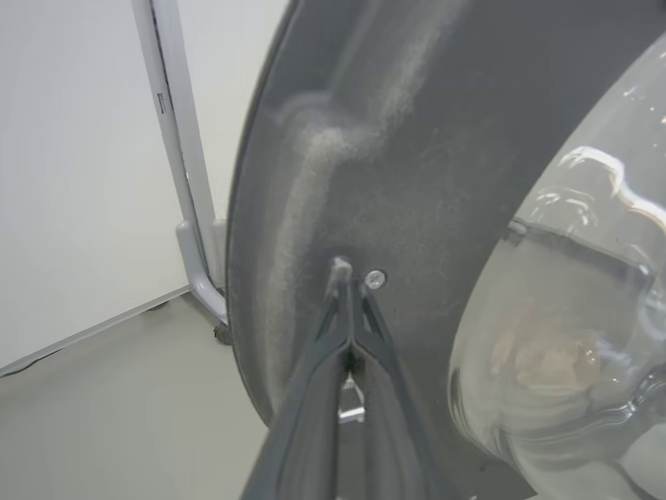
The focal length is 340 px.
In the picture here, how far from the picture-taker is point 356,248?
0.370 feet

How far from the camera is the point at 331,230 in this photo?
0.109m

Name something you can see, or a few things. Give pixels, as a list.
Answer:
- white metal frame leg (183, 174)

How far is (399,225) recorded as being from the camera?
114mm

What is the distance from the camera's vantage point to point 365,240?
11.2 cm
